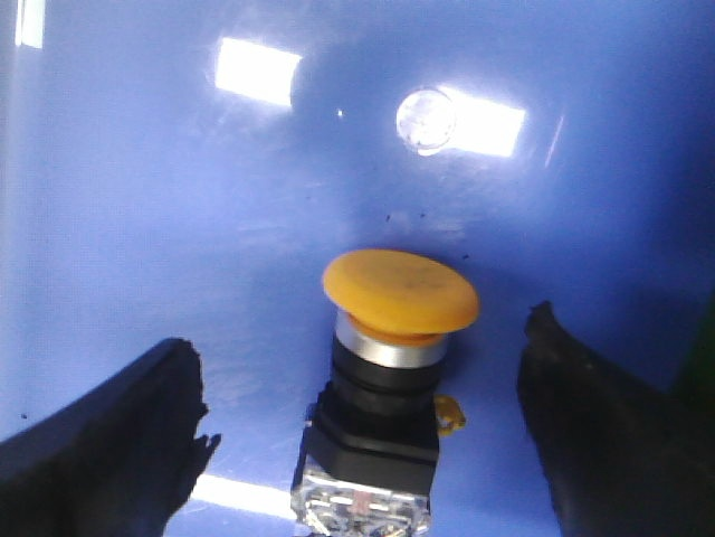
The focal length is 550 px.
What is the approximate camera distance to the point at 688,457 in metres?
0.067

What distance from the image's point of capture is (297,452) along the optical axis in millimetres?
171

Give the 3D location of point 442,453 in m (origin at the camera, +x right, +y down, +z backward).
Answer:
(0.026, 0.064, -0.169)

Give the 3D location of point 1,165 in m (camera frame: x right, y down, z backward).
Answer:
(-0.096, -0.021, -0.149)

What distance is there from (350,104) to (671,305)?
10.4cm

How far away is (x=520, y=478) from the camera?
0.556 ft

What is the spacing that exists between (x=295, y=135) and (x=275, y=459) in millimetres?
100

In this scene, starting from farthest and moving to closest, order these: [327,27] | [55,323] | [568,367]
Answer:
[55,323] > [327,27] > [568,367]

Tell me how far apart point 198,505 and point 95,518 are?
114 millimetres

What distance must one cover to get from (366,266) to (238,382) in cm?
6.0

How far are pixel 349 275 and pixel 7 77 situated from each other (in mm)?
102

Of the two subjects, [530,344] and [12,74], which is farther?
[12,74]

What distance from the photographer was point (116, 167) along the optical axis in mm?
151

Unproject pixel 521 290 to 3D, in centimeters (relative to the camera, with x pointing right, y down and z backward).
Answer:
(4.6, 1.3, -15.4)

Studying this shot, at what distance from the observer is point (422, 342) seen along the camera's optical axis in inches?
5.06

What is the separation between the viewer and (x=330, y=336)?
16.0 centimetres

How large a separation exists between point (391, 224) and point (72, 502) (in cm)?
10.0

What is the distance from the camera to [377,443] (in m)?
0.137

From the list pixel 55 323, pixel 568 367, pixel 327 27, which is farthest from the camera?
pixel 55 323

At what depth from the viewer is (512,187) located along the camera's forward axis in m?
0.147

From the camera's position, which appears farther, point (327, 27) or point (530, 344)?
point (327, 27)

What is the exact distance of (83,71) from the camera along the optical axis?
145 millimetres
